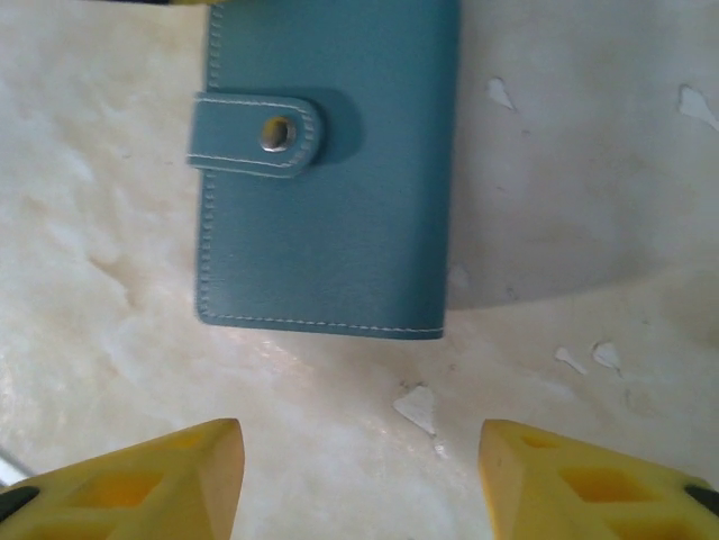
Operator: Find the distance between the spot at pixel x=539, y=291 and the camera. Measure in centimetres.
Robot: 12.9
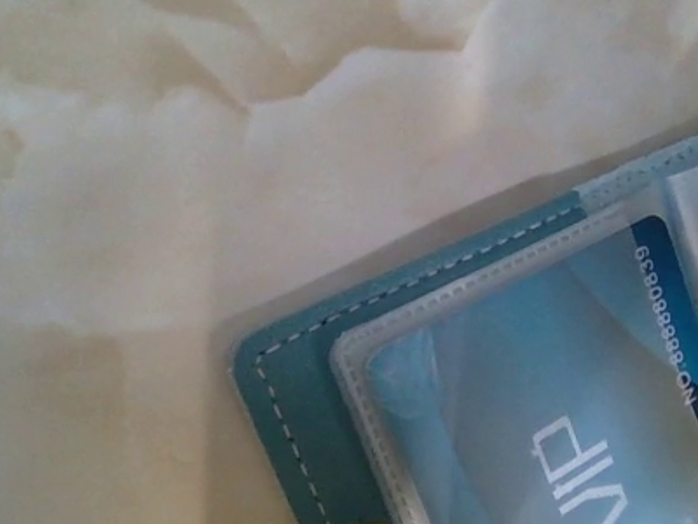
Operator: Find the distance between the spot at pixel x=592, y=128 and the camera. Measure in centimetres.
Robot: 11.2
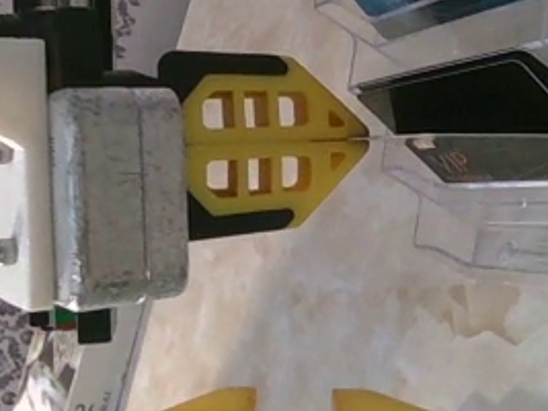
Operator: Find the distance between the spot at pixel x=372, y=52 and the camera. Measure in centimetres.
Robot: 29.6
